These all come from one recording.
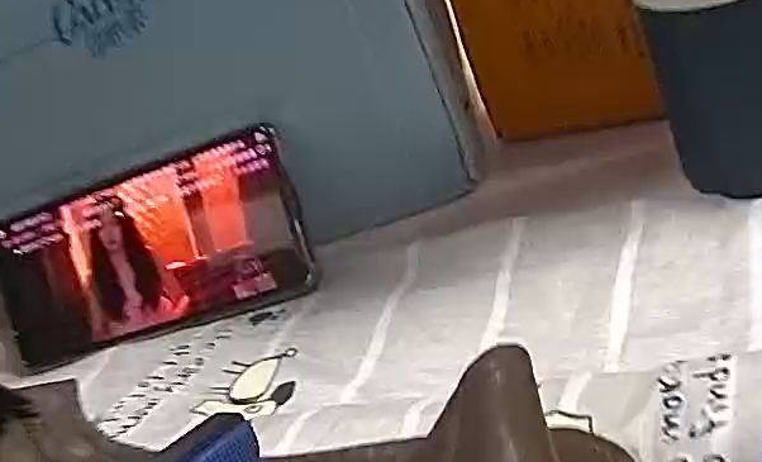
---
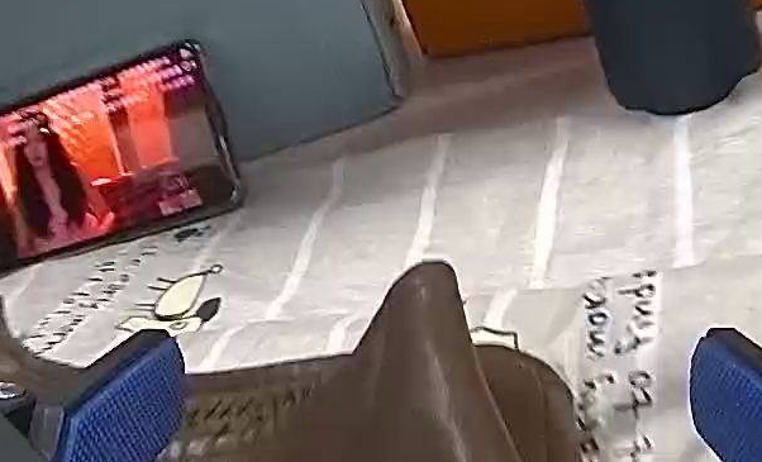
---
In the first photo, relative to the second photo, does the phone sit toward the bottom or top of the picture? bottom
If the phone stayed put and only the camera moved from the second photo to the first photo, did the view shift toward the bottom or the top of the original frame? the top
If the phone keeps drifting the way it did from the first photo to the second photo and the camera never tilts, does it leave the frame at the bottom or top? top
